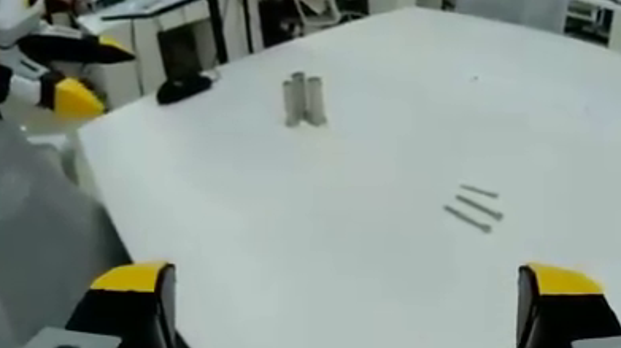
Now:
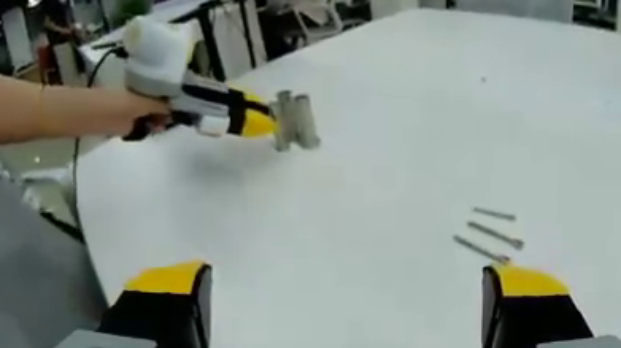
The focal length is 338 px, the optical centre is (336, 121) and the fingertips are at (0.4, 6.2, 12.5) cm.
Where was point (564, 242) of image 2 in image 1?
[549, 231]
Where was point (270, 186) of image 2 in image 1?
[280, 160]
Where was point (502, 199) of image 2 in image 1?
[490, 183]
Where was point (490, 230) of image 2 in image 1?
[475, 204]
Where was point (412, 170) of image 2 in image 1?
[410, 152]
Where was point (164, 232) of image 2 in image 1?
[178, 193]
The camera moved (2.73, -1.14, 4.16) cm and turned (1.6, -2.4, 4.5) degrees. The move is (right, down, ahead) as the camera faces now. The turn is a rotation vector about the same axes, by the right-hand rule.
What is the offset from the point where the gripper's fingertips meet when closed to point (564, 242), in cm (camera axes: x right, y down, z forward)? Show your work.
Match in image 1: (549, 231)
Lens distortion: too large to triangulate
Depth by eye ≈ 21.7 cm
Right of the camera ≈ 18.7 cm
Down from the camera ≈ 9.9 cm
From the fingertips = (right, down, depth) - fingertips = (18.7, 9.9, 21.7) - (0.4, 6.2, 12.5) = (18.3, 3.7, 9.2) cm
Between the fingers? no
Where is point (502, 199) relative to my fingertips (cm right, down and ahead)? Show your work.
Match in image 1: (490, 183)
Lens distortion: too large to triangulate
Depth by eye ≈ 27.9 cm
Right of the camera ≈ 15.3 cm
Down from the camera ≈ 7.2 cm
From the fingertips = (right, down, depth) - fingertips = (15.3, 7.2, 27.9) - (0.4, 6.2, 12.5) = (14.9, 1.0, 15.4) cm
Between the fingers? no
